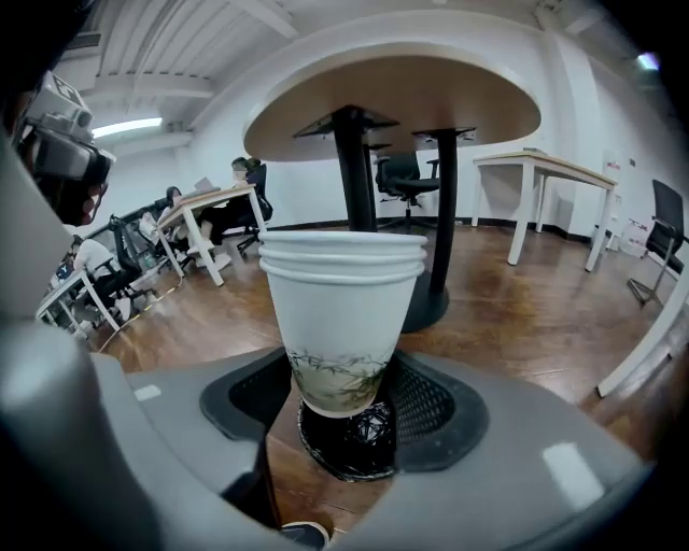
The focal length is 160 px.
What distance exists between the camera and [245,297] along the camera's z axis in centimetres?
92.4

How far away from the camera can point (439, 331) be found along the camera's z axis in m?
0.545

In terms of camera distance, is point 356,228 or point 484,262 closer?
point 356,228

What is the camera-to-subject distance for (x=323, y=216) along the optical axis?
6.434 ft

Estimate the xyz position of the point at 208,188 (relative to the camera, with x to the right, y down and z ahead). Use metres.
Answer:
(-1.196, -0.724, 1.096)

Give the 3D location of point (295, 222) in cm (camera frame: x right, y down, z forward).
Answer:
(-66.1, -66.6, 212.8)

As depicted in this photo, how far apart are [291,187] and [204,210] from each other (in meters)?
1.062

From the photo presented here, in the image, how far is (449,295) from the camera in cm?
69.5

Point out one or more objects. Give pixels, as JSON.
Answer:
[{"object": "paper cups", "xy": [338, 313]}]

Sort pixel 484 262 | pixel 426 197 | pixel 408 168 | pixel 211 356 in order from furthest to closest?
pixel 426 197, pixel 408 168, pixel 484 262, pixel 211 356

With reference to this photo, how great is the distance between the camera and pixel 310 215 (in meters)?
2.006

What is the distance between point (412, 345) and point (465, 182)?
160.6 centimetres

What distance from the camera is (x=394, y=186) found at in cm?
108.2

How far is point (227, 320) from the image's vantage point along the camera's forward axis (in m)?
0.755

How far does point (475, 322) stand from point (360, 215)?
2.014 feet

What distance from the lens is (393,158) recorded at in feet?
4.054

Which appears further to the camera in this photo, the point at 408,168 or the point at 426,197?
the point at 426,197

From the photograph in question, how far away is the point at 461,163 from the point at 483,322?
1461mm
